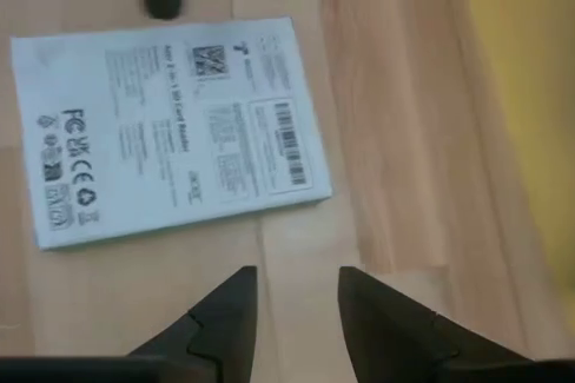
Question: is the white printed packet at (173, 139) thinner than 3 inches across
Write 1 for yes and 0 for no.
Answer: 0

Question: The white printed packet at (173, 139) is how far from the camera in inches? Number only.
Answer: 6.0

